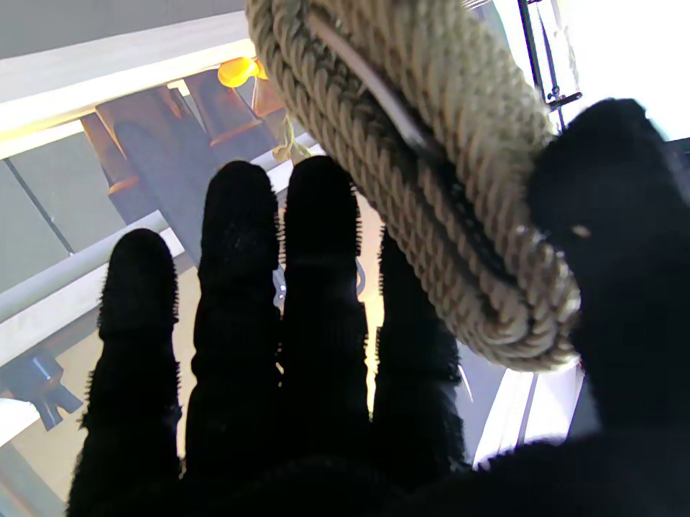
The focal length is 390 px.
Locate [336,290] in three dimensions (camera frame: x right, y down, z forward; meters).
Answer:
(-0.003, 0.009, 0.107)

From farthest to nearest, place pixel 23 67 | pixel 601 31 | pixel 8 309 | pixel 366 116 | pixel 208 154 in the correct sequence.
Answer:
1. pixel 601 31
2. pixel 208 154
3. pixel 23 67
4. pixel 8 309
5. pixel 366 116

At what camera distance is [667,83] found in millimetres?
3533

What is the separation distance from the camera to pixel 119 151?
328 mm

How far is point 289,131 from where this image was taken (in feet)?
1.541

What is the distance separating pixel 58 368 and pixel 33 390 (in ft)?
0.072

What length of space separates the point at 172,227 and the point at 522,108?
0.335 m

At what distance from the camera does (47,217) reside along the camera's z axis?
28.3 cm

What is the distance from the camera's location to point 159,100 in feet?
1.176

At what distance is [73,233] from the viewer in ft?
0.968

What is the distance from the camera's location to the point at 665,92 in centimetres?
363.3

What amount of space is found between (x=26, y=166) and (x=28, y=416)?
0.624 feet

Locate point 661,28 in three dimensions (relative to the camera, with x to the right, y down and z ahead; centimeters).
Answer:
(224.7, -165.1, 303.9)

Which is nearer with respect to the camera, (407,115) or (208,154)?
(407,115)

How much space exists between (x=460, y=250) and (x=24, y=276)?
0.321 m

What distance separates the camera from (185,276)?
35.6cm

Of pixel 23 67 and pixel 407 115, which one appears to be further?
pixel 23 67

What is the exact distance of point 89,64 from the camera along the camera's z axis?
318mm

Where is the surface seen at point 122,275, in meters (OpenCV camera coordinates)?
(-0.057, 0.004, 0.095)

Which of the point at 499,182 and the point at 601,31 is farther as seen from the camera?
the point at 601,31

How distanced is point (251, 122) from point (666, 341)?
1.430 ft

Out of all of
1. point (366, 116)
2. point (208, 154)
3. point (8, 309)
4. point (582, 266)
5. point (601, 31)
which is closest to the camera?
point (582, 266)

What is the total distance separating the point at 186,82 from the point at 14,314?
0.265m
